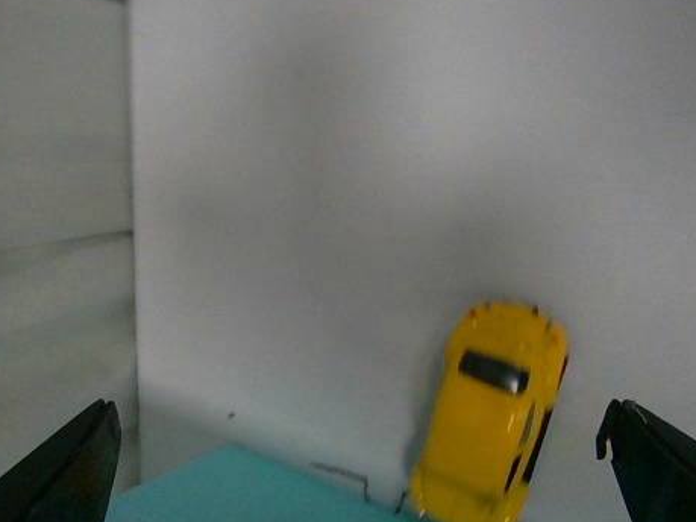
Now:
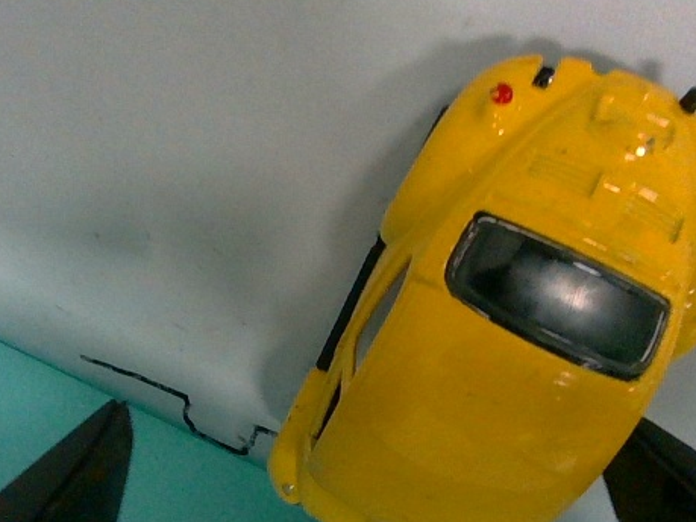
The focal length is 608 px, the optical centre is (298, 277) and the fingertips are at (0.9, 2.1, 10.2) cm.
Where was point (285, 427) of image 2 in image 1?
[415, 470]
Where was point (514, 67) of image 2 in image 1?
[477, 305]
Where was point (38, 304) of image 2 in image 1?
[290, 434]
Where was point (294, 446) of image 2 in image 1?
[419, 476]
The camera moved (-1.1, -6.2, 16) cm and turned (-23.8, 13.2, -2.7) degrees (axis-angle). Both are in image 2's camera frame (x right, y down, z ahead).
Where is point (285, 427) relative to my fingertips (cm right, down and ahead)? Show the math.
Match in image 1: (415, 470)
Lens distortion: small
With the camera's turn undone = (415, 470) rotated by (23.8, -13.2, 2.7) degrees = (267, 211)
Disparity in y = 211 - 427 = -216 px
Pixels from centre = 211 - 277 = -66 px
Depth = (focal length * move down - pixels from centre * move ahead) / disparity = (608 * (-6.2) - (-66) * 16) / (-216) = (-3769.6 - (-1056)) / (-216) = -2713.6 / (-216) = 12.6 cm
Right of the camera = (x - centre x) * depth / focal length = (285 - 298) * 12.6 / 608 = -0.3 cm
Down from the camera = (y - centre y) * depth / focal length = (427 - 277) * 12.6 / 608 = 3.1 cm
From the fingertips = (right, down, depth) - fingertips = (-0.3, 3.1, 12.6) - (0.9, 2.1, 10.2) = (-1.2, 1.0, 2.4) cm
Would closing now pinch that exact spot? no
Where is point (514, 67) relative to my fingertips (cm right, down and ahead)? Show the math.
Match in image 1: (477, 305)
Lens distortion: small
With the camera's turn undone = (477, 305) rotated by (23.8, -13.2, 2.7) degrees = (342, 50)
Disparity in x = 342 - 514 = -172 px
Pixels from centre = 342 - 298 = 44 px
Depth = (focal length * move right - pixels from centre * move ahead) / disparity = (608 * (-1.1) - 44 * 16) / (-172) = (-668.8 - 704) / (-172) = -1372.8 / (-172) = 8.0 cm
Right of the camera = (x - centre x) * depth / focal length = (514 - 298) * 8.0 / 608 = 2.8 cm
Down from the camera = (y - centre y) * depth / focal length = (67 - 277) * 8.0 / 608 = -2.8 cm
From the fingertips = (right, down, depth) - fingertips = (2.8, -2.8, 8.0) - (0.9, 2.1, 10.2) = (1.9, -4.9, -2.2) cm
Would closing now pinch that exact spot? no
